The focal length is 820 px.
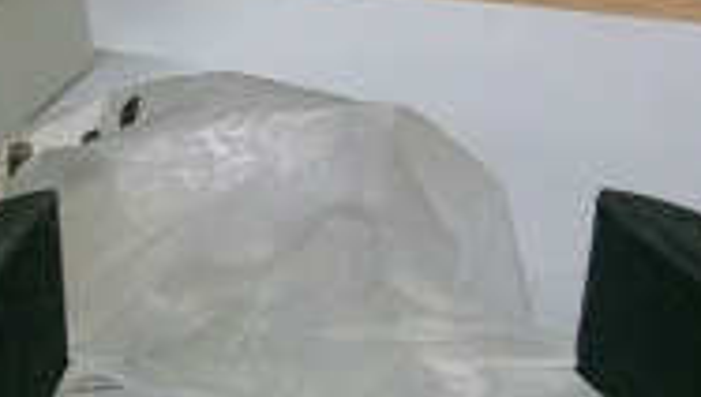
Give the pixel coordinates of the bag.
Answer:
[253,286]

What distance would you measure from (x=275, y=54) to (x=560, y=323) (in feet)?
0.697

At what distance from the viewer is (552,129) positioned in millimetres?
349

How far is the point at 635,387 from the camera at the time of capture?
96 mm

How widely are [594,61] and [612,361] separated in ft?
1.039

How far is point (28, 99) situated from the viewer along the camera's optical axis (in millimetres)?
359

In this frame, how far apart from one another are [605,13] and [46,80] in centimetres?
28.4

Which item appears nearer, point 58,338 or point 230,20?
point 58,338

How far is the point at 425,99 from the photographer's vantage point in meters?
0.371

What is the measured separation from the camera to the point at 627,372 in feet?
0.321

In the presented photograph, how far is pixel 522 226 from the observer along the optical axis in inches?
11.74

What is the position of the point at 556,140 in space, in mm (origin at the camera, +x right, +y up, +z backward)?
(82, 24, -342)

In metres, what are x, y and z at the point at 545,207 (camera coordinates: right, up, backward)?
(0.070, -0.003, -0.306)

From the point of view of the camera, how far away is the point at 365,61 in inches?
15.84

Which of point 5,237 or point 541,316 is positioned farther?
point 541,316

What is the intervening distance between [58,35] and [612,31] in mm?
270

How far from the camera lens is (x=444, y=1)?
454 mm
